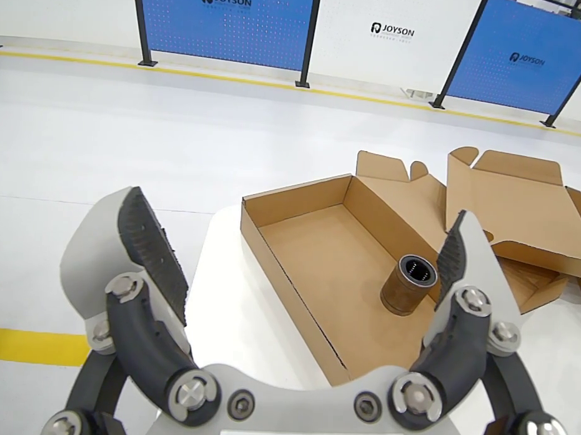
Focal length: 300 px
Estimate depth: the upright dark cylinder bearing. Answer: about 14.4 inches
Check whether the width of the upright dark cylinder bearing is under 1 inch. Answer: nope
The upright dark cylinder bearing — real length? Answer: about 3.3 inches
